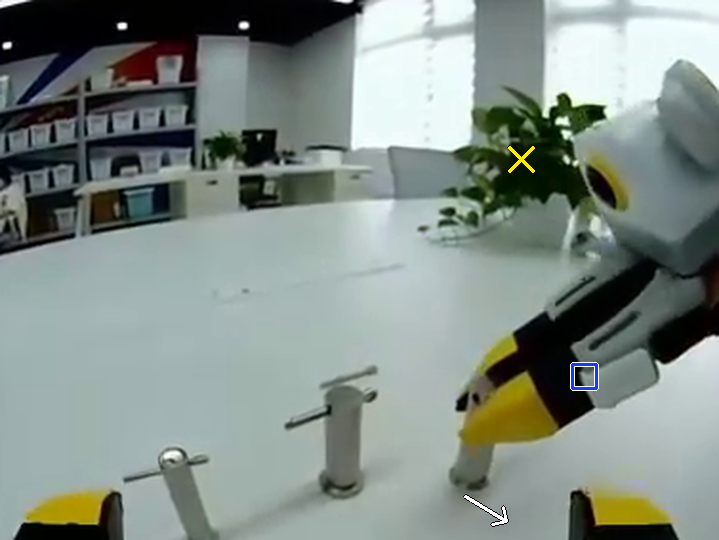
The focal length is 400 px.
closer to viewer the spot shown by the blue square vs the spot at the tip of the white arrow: The spot shown by the blue square.
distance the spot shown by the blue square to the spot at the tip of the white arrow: 4.2 inches.
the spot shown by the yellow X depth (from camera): 31.7 inches.
